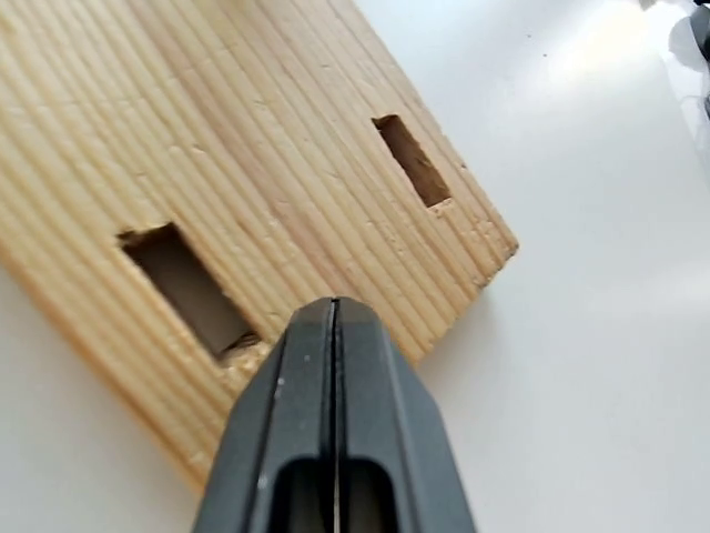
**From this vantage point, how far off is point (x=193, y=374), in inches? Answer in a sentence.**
Looking through the camera, point (x=193, y=374) is about 3.3 inches away.

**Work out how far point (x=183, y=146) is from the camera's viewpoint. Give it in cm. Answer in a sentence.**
Relative to the camera, point (x=183, y=146) sits at a depth of 9.4 centimetres.

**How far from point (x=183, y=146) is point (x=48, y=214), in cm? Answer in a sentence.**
A straight line from point (x=48, y=214) to point (x=183, y=146) would be 3.6 centimetres long.

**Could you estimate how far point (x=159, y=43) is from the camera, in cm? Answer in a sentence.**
Measured from the camera, point (x=159, y=43) is 9.6 centimetres away.

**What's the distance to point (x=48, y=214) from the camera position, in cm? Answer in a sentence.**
From the viewpoint of this photo, point (x=48, y=214) is 7.8 centimetres away.

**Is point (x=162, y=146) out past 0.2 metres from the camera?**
no

